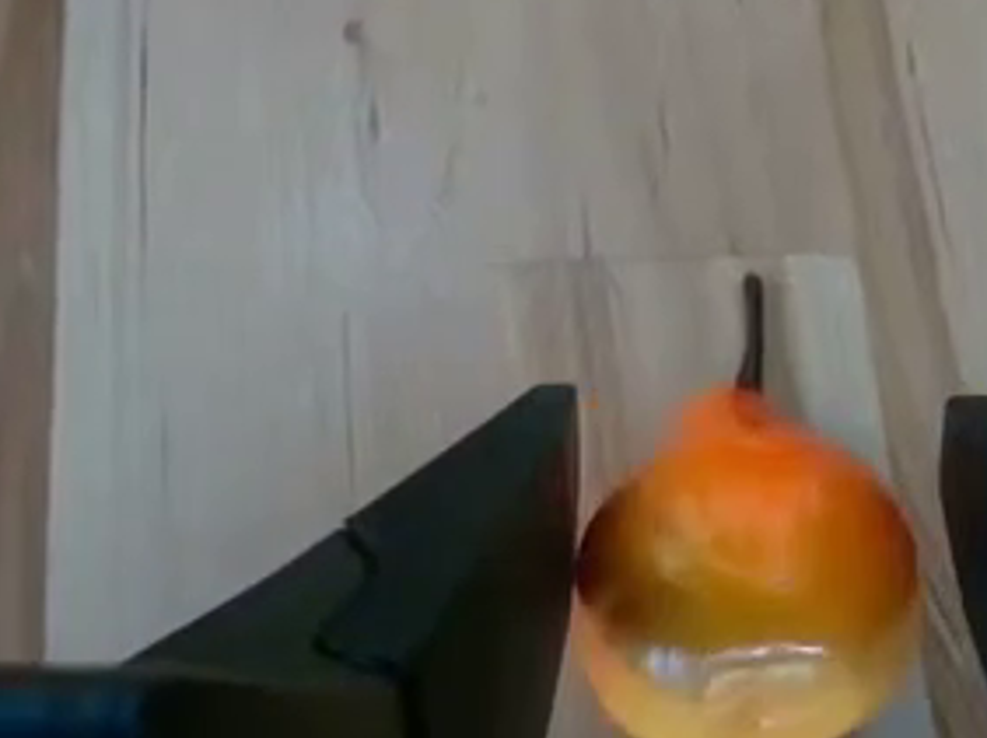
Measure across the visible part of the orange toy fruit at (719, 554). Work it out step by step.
Physical span ~ 3.0 cm
Opposite edges: (574, 645), (866, 464)
Apparent span = sqrt((866 - 574)**2 + (645 - 464)**2) = 344 px
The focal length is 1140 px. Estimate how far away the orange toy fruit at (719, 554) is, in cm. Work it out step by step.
Depth = focal length * physical span / apparent span = 1140 * 3.0 / 344 = 9.9 cm
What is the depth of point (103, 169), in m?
0.118
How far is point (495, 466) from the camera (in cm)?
8.8
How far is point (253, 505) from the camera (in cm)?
11.1
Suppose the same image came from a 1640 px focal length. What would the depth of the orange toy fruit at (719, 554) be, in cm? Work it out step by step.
Depth = focal length * physical span / apparent span = 1640 * 3.0 / 344 = 14.3 cm
